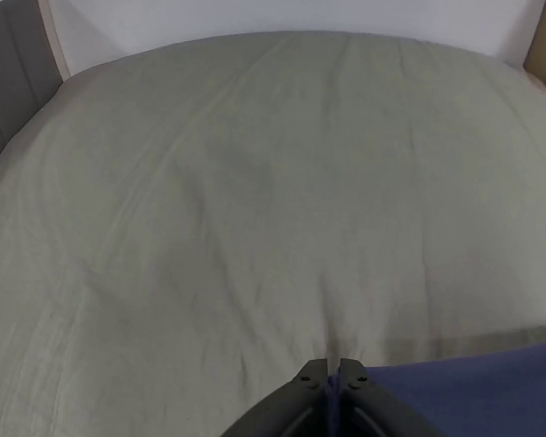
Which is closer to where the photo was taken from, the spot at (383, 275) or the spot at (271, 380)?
The spot at (271, 380).

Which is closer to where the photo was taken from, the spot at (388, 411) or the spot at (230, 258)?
The spot at (388, 411).

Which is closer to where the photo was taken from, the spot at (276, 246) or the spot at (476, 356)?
The spot at (476, 356).

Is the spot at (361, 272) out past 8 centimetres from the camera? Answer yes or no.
Yes.

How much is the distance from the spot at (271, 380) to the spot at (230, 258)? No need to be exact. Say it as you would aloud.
Ten centimetres.

